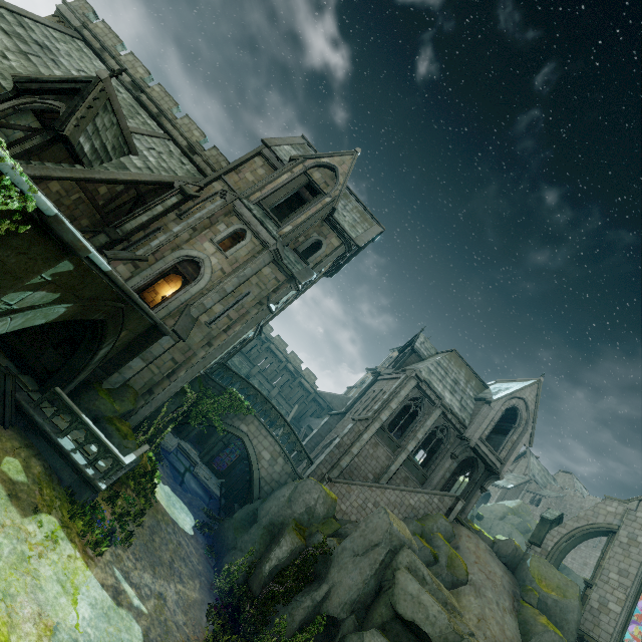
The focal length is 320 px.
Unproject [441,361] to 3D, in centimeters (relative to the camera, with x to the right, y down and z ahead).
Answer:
(1138, 382, 3022)

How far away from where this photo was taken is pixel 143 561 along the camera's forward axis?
12266mm

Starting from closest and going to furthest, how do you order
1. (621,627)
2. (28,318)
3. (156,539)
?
(28,318) → (156,539) → (621,627)

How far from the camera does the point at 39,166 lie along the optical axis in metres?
13.7

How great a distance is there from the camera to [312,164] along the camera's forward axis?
21.2 meters

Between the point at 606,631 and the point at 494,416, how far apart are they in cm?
1343

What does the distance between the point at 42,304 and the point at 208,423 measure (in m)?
13.9

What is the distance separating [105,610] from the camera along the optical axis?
9.13 meters

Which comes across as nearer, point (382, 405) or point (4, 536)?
point (4, 536)

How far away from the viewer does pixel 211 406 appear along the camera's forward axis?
19.6 metres

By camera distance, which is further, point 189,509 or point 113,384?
point 189,509

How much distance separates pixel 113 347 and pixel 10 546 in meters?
6.60

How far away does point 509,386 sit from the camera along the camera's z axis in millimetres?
30484

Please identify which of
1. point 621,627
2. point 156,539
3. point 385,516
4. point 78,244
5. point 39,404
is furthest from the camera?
point 621,627

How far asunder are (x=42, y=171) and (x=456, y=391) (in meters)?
31.6

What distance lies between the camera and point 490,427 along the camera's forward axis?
27438 millimetres

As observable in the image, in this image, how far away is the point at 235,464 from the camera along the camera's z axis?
35.1 meters

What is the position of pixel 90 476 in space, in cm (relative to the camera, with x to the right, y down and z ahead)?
(-788, 534, 1098)

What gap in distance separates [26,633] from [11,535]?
2.41 meters

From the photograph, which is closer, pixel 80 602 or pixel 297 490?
pixel 80 602

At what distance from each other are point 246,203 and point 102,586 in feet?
58.6

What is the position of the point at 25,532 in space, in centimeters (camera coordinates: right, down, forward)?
(-789, 564, 857)

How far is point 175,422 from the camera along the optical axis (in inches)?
757
